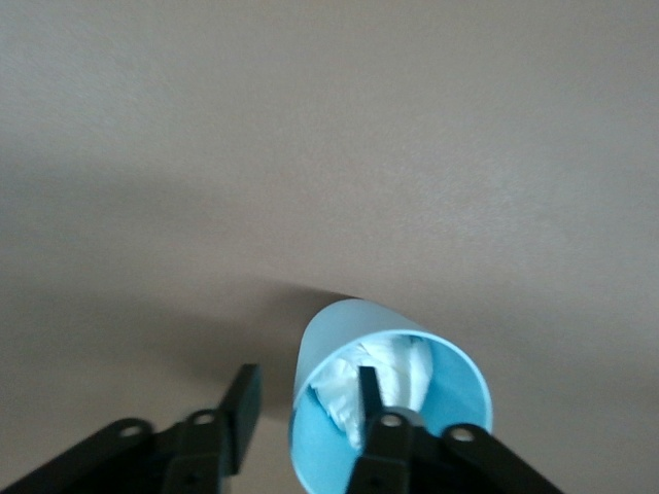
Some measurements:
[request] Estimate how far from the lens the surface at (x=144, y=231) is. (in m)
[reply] The camera sees the surface at (x=144, y=231) at a depth of 0.203 metres.
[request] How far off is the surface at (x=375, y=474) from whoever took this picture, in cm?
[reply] The surface at (x=375, y=474) is at a depth of 8.6 centimetres.
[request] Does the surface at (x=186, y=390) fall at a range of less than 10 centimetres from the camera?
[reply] No
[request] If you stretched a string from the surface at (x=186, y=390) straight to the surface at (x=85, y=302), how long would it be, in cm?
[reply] The straight-line distance between the surface at (x=186, y=390) and the surface at (x=85, y=302) is 7.0 centimetres.
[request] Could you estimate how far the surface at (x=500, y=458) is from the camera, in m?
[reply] In this image, the depth of the surface at (x=500, y=458) is roughly 0.099 metres.
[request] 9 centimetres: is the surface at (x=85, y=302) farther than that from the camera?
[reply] Yes
